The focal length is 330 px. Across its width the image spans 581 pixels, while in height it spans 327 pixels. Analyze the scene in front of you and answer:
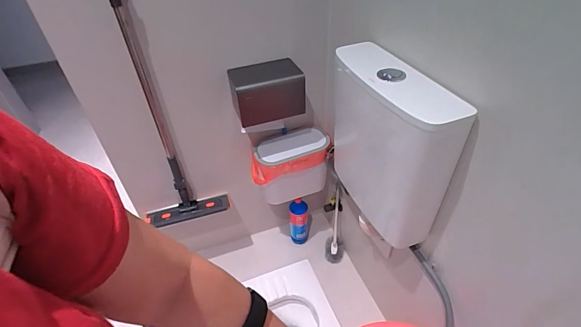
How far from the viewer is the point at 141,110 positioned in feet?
3.249

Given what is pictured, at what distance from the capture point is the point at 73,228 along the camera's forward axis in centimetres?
19.6

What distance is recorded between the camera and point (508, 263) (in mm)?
671

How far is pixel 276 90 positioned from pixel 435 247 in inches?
22.79

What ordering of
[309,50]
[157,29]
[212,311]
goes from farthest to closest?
[157,29]
[309,50]
[212,311]

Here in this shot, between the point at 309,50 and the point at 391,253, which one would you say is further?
the point at 391,253

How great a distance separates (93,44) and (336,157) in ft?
2.736

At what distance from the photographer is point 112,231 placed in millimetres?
229

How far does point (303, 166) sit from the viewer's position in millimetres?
1124

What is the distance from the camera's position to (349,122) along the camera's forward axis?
1110 millimetres

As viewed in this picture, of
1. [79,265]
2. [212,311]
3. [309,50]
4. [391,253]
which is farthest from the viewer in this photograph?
[391,253]

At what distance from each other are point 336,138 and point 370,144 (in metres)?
0.119

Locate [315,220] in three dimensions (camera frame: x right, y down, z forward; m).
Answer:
(0.119, 0.275, 1.588)

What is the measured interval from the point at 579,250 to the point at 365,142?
2.106 feet

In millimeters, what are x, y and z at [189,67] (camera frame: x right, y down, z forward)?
(-371, -351, 1210)

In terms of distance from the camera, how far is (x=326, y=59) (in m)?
0.927

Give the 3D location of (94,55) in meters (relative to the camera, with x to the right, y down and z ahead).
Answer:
(-0.535, -0.294, 0.902)

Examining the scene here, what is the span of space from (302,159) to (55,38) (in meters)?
0.777

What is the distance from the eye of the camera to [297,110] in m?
0.984

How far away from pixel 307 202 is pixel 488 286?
706 mm

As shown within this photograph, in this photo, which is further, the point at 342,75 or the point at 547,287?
the point at 342,75

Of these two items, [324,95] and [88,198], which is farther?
[324,95]

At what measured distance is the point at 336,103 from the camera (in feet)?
3.500
